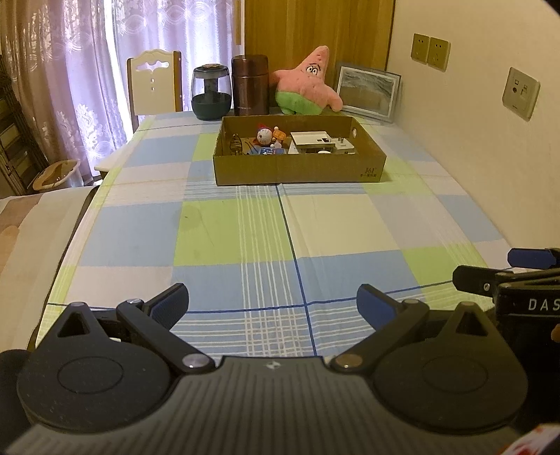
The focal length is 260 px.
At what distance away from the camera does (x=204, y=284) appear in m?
0.331

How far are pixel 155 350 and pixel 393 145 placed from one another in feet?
2.433

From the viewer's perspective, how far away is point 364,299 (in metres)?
0.127

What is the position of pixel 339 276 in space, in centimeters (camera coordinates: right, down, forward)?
(9.0, 7.5, 34.7)

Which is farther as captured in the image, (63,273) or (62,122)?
(62,122)

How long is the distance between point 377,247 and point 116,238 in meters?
0.424

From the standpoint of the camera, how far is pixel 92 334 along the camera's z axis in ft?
0.199

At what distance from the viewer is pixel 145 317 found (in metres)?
0.080

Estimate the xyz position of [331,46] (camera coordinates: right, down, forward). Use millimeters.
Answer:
(190, -573, 701)

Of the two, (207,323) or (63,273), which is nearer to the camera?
(207,323)

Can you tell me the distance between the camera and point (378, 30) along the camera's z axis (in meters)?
0.662

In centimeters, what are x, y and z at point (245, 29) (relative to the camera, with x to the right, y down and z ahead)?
(-8.5, -58.7, 63.6)

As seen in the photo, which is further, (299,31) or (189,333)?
(299,31)

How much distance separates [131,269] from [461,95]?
78.6 cm

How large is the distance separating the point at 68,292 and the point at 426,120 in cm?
92.0

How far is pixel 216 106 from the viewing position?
2.310 ft

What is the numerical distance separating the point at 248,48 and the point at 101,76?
1.248 metres

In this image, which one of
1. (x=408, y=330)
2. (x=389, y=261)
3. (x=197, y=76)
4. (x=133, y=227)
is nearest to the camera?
(x=408, y=330)

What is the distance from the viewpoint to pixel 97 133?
149.8 cm

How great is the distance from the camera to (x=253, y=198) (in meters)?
0.469

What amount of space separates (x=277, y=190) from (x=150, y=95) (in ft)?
3.999

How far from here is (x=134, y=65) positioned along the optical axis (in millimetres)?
1140

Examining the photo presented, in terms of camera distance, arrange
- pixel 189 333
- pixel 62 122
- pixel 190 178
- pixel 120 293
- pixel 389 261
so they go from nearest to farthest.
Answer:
pixel 189 333
pixel 120 293
pixel 389 261
pixel 190 178
pixel 62 122
